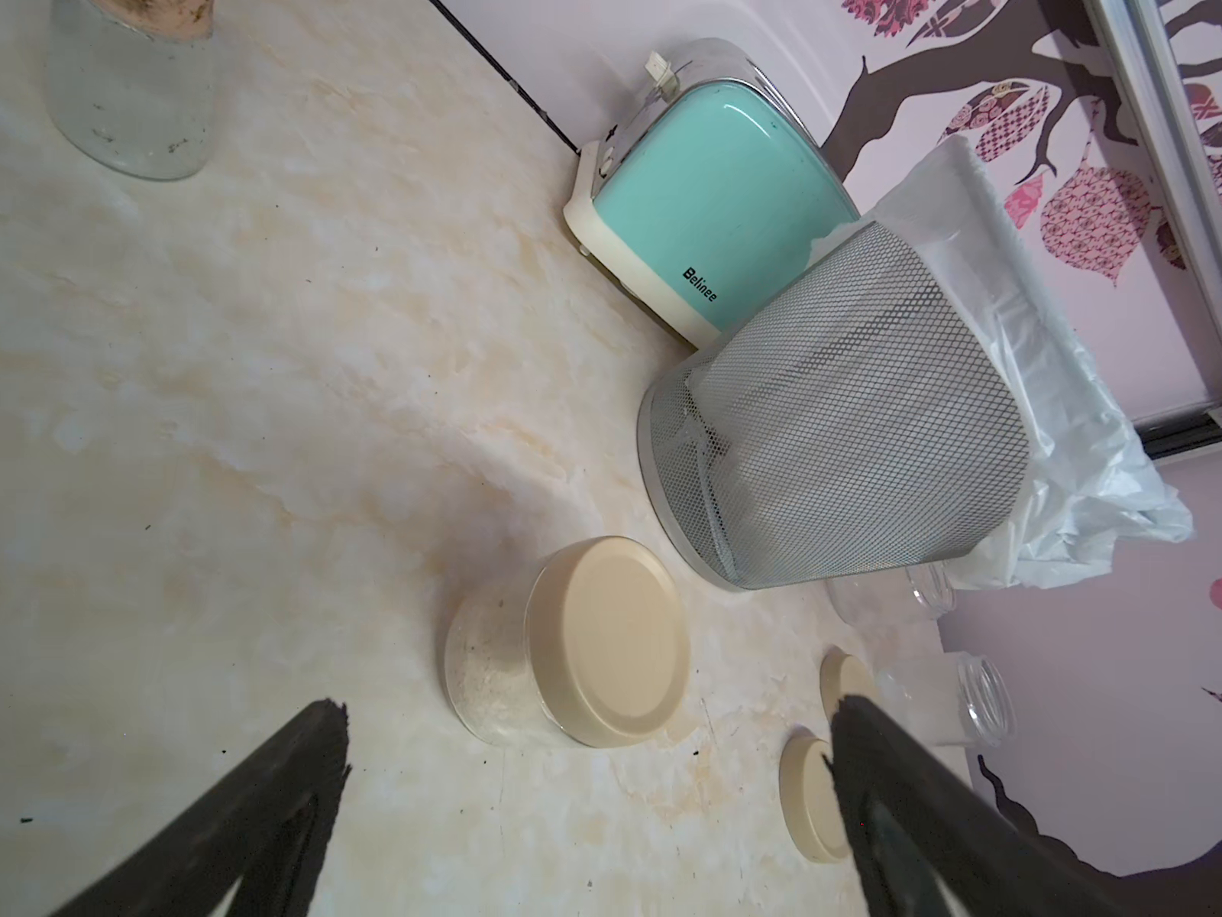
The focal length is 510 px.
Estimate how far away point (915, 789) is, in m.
0.07
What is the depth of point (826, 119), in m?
0.55
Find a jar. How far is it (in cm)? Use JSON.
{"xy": [565, 660], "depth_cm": 19.6}
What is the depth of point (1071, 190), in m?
0.56
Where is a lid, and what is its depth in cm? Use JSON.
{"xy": [606, 619], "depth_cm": 21.4}
